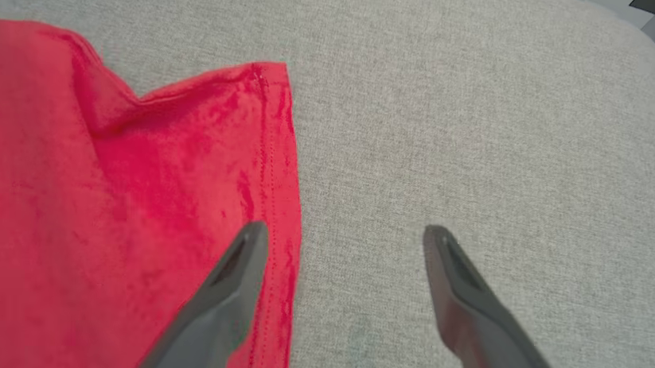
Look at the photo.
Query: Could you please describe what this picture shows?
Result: A red cloth with a stitched edge lies on a grey, fabric-like surface, with two blurry dark gripper fingers reaching in from the bottom.
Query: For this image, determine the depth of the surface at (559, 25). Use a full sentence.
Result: The surface at (559, 25) has a depth from the camera of 305 mm.
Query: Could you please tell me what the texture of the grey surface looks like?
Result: It has a fine, speckled weave like woven fabric.
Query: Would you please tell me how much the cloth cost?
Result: I can't tell from the photo.
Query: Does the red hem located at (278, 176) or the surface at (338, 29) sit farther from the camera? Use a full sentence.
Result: Measured from the camera, the farther of the red hem located at (278, 176) and the surface at (338, 29) is the surface at (338, 29).
